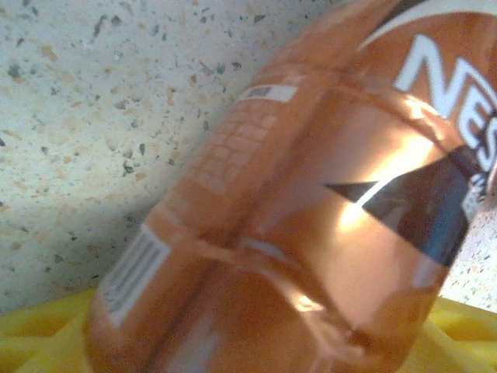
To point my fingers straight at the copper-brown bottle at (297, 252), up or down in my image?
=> To point right at the copper-brown bottle at (297, 252), the image-frame shift for the gripper is up.
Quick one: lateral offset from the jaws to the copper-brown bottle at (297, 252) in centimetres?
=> With respect to the gripper tips, the lateral displacement of the copper-brown bottle at (297, 252) is 0.8 cm right.
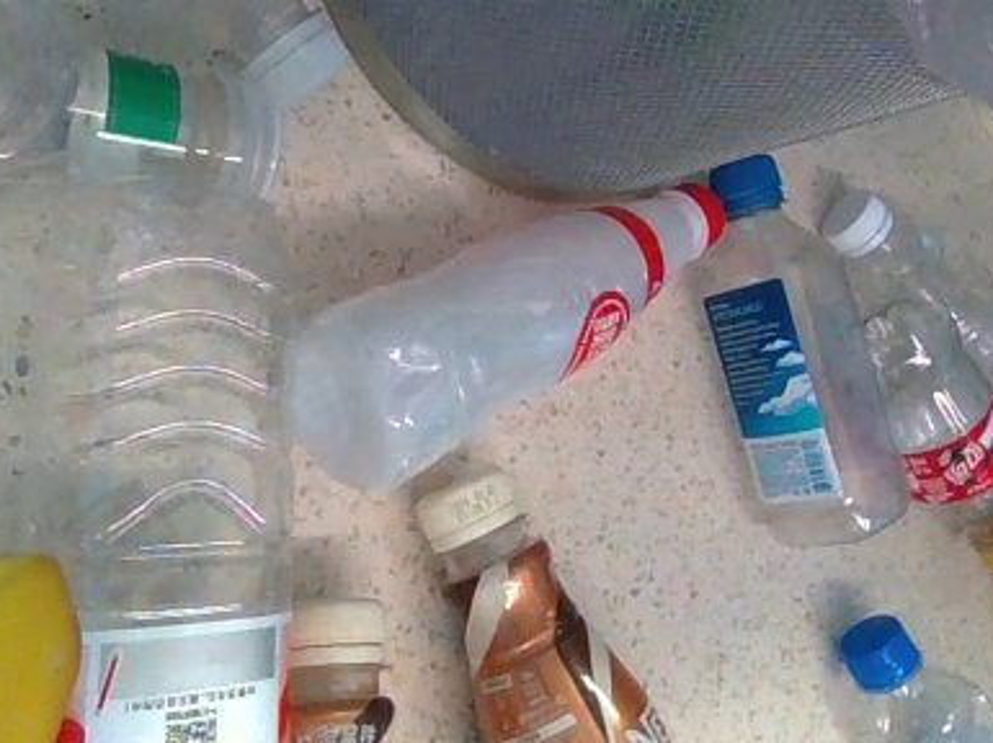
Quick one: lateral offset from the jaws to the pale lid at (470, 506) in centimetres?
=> With respect to the gripper tips, the lateral displacement of the pale lid at (470, 506) is 3.1 cm left.
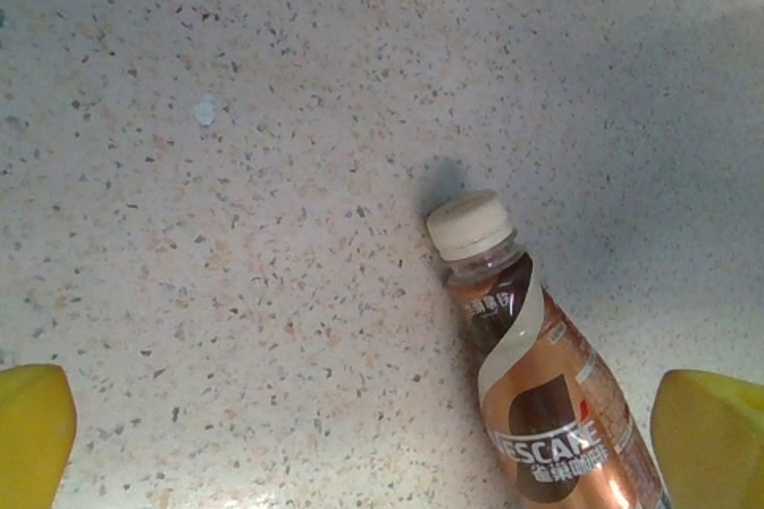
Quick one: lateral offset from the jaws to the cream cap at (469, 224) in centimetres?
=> With respect to the gripper tips, the lateral displacement of the cream cap at (469, 224) is 4.1 cm right.
